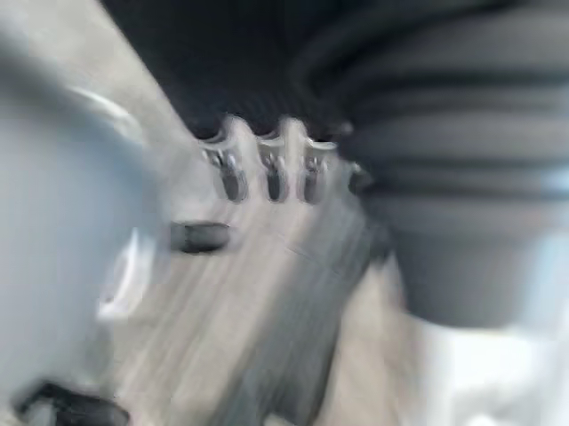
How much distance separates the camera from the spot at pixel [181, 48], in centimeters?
Roughly 6.8 centimeters from the viewpoint.
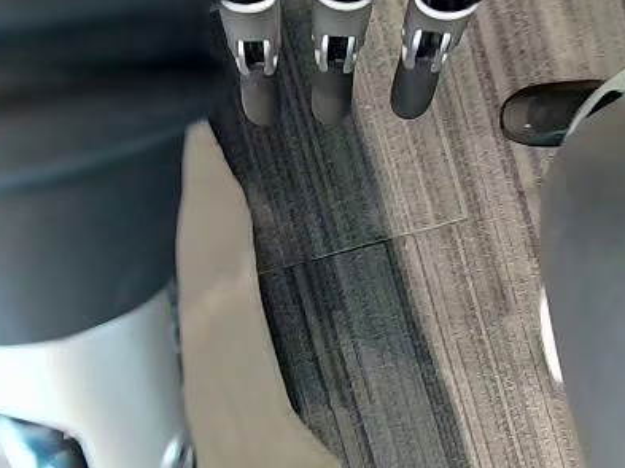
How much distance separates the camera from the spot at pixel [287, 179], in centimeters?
Roughly 64.4 centimeters from the viewpoint.
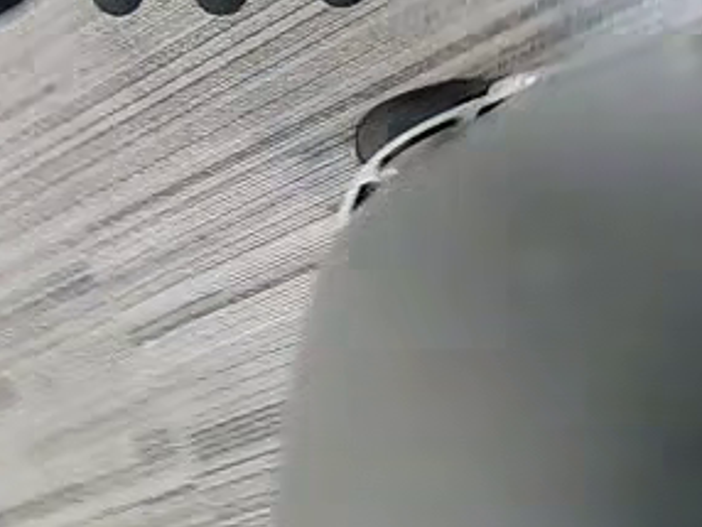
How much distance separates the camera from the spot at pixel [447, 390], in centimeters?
Roughly 11.1 centimeters from the viewpoint.
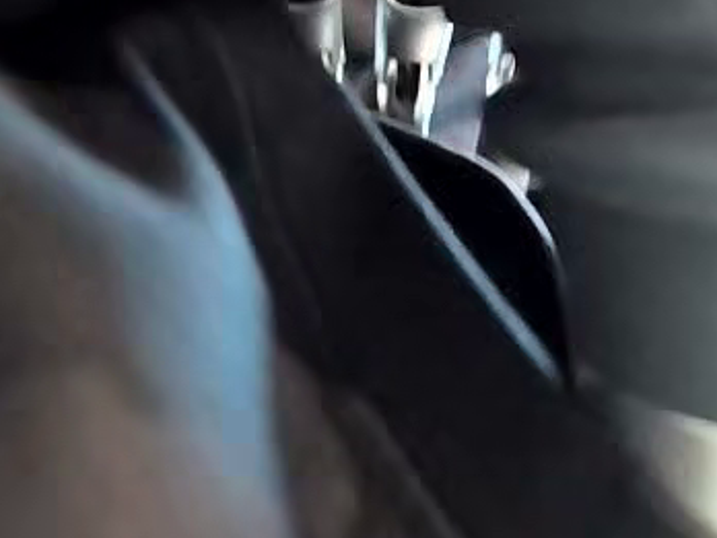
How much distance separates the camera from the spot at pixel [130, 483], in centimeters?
Roughly 8.3 centimeters from the viewpoint.
